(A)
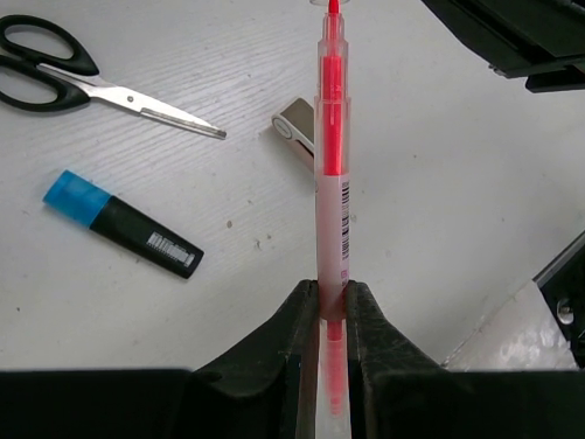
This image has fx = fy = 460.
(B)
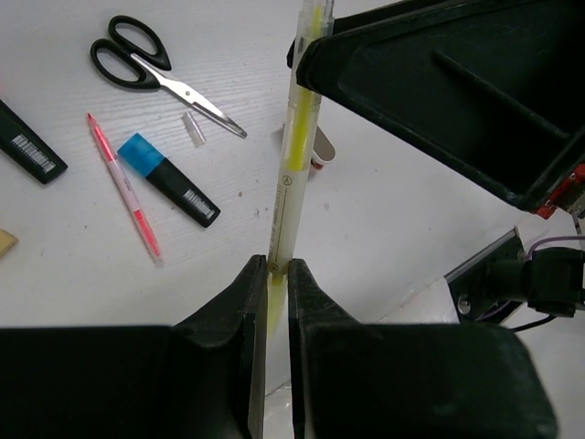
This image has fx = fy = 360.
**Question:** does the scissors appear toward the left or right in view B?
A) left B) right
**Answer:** A

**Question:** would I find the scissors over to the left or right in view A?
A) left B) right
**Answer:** A

